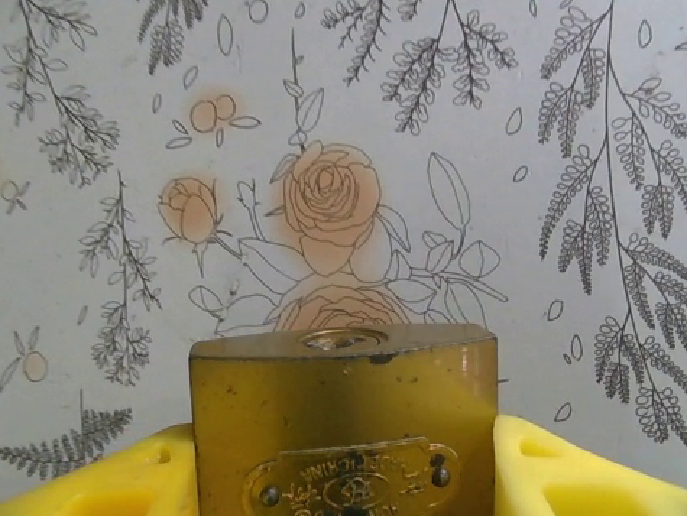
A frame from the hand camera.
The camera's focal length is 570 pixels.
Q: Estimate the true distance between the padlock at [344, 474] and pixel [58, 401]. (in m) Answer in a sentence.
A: The padlock at [344, 474] and pixel [58, 401] are 0.120 m apart.
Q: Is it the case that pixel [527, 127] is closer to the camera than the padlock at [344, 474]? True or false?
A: False.
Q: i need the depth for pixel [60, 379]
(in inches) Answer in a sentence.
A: Pixel [60, 379] sits 6.3 in from the camera.
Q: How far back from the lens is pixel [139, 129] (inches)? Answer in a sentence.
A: Along the camera's viewing axis, pixel [139, 129] is 6.2 in out.
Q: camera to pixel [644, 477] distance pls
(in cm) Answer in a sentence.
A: In this image, the depth of pixel [644, 477] is roughly 7.0 cm.
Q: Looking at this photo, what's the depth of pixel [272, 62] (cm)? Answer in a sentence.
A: From the lens, pixel [272, 62] is about 15.2 cm away.
